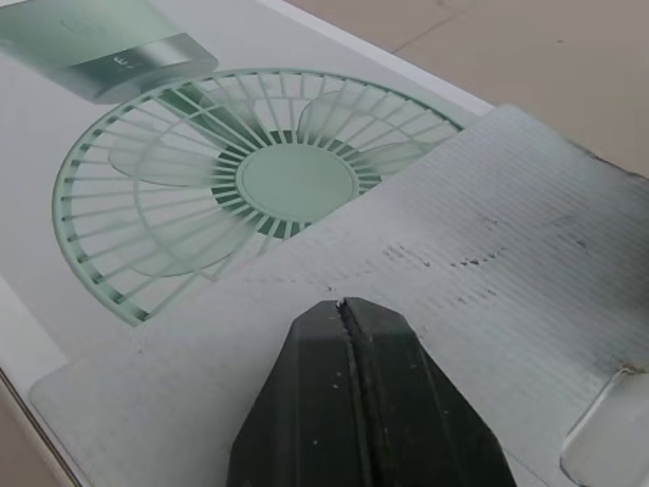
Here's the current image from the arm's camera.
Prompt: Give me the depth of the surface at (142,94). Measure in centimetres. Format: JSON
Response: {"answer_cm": 16.1}

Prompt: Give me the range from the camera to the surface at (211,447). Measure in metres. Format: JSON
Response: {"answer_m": 0.086}

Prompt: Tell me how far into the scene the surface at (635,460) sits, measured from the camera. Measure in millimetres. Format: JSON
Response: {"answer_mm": 92}

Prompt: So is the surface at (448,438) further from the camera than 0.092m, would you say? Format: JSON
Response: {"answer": false}

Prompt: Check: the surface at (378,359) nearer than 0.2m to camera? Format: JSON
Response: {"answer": true}

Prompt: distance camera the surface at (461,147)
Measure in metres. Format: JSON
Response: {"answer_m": 0.158}

